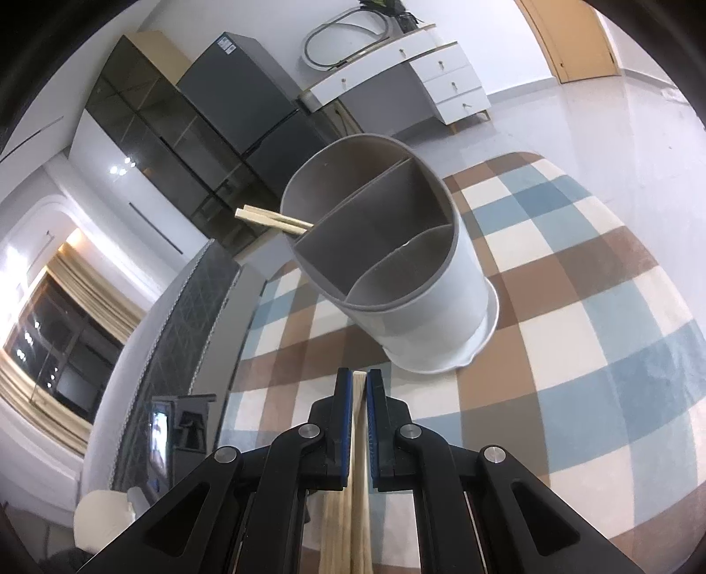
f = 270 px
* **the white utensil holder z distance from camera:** 17.4 cm.
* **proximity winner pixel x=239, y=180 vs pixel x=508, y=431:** Pixel x=508, y=431.
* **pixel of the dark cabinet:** x=247, y=102
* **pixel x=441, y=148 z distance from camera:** 138.3 cm.
